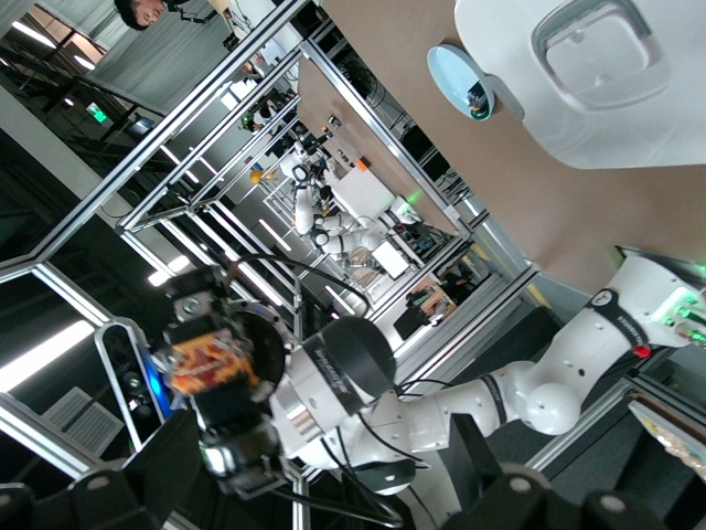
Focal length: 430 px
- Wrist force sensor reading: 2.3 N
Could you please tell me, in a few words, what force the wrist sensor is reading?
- 2.3 N
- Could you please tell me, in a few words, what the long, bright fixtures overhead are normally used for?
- Lighting the room
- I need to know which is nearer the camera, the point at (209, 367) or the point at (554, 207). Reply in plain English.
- Looks like the point at (209, 367).
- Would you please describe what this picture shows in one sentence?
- A tilted view of an indoor workspace shows white jointed robot arms, metal framing, brown tabletops and a person near the top edge.
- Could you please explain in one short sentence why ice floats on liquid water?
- Ice floats because it is less dense than liquid water.
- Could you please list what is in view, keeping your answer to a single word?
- Robots
